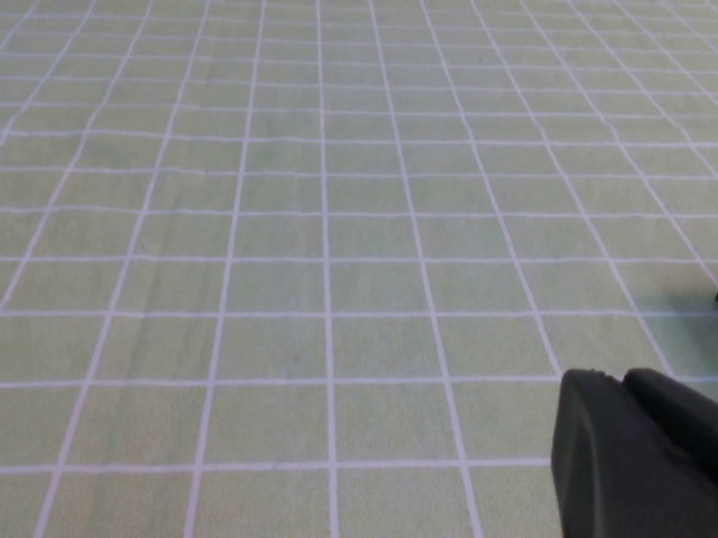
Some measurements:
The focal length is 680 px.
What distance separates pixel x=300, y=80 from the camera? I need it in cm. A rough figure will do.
50 centimetres

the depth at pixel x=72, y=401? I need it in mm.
269 millimetres

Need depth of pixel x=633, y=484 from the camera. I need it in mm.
73 millimetres

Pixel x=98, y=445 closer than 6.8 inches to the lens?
No

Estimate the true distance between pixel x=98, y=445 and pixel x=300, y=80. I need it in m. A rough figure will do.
0.33 metres

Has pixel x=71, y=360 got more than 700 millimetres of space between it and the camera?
No

